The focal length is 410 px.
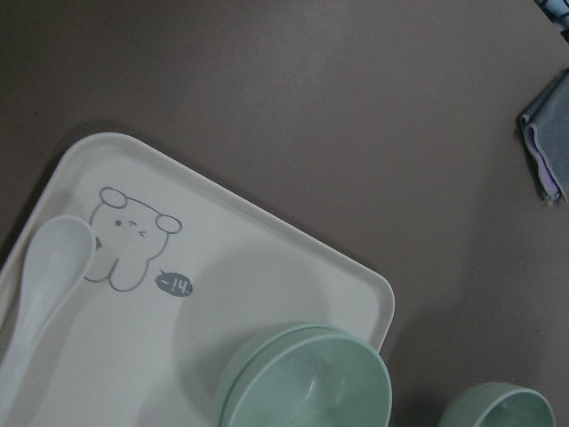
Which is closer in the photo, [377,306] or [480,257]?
[377,306]

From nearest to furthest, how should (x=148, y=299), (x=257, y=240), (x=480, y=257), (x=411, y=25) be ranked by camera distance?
(x=148, y=299) < (x=257, y=240) < (x=411, y=25) < (x=480, y=257)

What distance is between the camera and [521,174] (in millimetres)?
493

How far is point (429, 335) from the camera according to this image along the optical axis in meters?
0.439

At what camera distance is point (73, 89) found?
267mm

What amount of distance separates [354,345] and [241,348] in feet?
0.276

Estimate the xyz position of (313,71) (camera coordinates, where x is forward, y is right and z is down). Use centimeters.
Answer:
(35.0, 2.4, -12.2)

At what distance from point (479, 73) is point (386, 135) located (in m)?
0.149

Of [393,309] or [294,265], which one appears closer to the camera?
[294,265]

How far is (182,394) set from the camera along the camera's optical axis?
315 mm

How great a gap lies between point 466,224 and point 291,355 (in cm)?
24.8

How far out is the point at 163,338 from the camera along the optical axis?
1.001 feet

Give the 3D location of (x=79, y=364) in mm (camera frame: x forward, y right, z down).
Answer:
(280, -139, 100)

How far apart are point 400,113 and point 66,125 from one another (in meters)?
0.288

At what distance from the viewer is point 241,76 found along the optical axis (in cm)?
32.0

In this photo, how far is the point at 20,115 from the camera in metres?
0.255

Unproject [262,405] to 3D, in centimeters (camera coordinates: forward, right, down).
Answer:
(33.5, -1.8, 15.3)

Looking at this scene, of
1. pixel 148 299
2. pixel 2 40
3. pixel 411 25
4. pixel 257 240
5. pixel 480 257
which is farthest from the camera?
pixel 480 257

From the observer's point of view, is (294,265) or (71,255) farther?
(294,265)

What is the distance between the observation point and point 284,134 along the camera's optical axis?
34.2 centimetres

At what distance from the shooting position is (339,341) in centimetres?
30.6

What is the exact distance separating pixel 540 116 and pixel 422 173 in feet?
0.640

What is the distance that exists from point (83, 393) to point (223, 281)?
0.399ft
